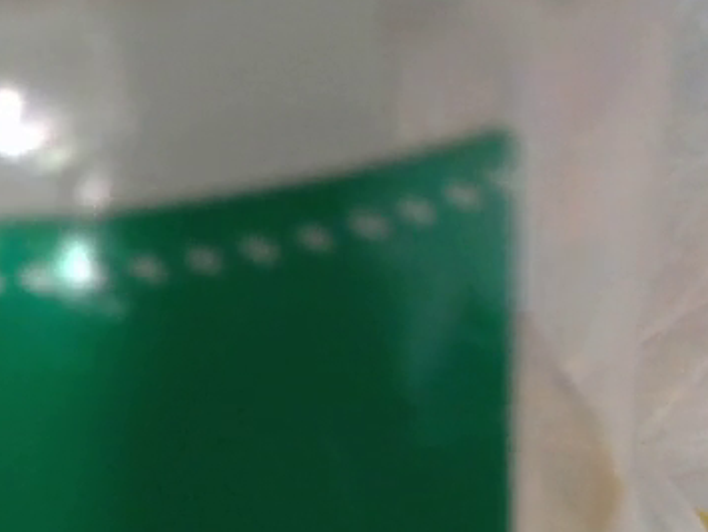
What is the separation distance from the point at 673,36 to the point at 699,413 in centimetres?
5.5

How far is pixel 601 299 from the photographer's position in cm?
9.1

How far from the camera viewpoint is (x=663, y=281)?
9.0 centimetres

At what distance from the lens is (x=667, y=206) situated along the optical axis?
0.274 ft

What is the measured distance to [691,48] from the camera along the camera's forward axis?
7.3 cm

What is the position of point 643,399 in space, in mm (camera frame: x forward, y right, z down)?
(100, 37, 17)

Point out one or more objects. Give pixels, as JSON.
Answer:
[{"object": "dark green label", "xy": [210, 445]}]

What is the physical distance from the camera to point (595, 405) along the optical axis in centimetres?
10.0

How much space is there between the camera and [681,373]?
9.9cm

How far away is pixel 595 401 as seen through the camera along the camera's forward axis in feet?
0.327

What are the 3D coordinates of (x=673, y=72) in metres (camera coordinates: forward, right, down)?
(0.074, 0.030, -0.018)

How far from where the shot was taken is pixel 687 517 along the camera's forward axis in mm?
85
